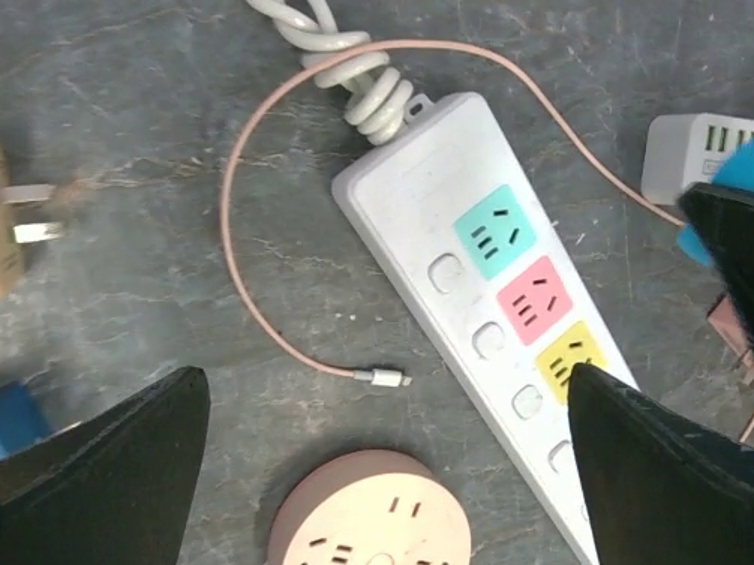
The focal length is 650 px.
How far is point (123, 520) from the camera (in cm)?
10.3
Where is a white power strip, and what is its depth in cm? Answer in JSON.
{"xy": [438, 201], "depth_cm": 29.0}
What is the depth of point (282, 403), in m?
0.31
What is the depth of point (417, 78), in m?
0.31
